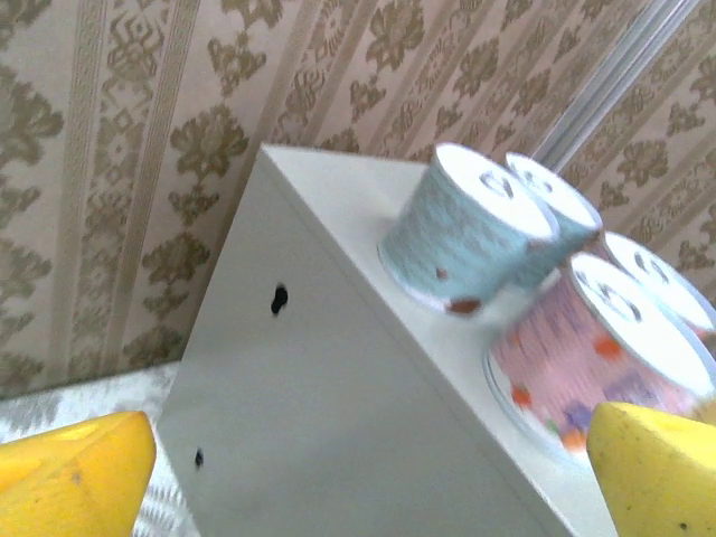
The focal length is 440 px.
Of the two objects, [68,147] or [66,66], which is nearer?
[66,66]

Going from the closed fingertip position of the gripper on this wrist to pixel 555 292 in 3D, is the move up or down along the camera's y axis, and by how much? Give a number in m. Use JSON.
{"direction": "up", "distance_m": 0.024}

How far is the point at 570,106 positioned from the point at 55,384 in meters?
0.79

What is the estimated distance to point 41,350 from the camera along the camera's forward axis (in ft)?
1.38

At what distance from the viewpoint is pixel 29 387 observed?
44.4 centimetres

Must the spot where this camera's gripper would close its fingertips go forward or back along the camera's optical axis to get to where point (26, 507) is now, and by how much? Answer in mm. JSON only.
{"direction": "back", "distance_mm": 32}

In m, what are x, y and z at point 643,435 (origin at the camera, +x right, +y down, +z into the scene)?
(0.050, 0.029, 0.076)

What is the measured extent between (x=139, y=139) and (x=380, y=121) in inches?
9.51

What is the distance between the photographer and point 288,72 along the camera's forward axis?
36.2 centimetres

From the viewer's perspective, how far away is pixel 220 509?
371mm

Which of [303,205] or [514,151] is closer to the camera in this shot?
[303,205]

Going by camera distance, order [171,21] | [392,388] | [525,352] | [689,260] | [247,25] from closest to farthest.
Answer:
[525,352], [392,388], [171,21], [247,25], [689,260]

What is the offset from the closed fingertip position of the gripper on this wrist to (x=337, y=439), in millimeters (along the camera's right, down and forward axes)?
(-16, 64, 158)

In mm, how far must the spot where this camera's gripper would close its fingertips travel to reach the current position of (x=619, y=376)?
119

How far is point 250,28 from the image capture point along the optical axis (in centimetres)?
31.8

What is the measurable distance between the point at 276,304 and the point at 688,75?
66.4 centimetres

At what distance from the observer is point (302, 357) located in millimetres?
268

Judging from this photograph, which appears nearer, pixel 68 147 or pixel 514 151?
pixel 68 147

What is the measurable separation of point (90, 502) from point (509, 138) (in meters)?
0.67

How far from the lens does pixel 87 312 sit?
1.382 ft

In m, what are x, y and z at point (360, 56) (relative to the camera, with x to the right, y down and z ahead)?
(-0.001, -0.192, 0.392)

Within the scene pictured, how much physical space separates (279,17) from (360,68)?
98 mm

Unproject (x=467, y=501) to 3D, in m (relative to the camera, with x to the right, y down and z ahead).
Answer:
(0.047, 0.104, 0.193)

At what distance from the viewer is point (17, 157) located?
0.29m

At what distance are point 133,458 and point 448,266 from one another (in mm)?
157

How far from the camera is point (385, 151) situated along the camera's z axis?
0.51 meters

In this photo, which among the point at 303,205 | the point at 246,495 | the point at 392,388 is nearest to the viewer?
the point at 392,388
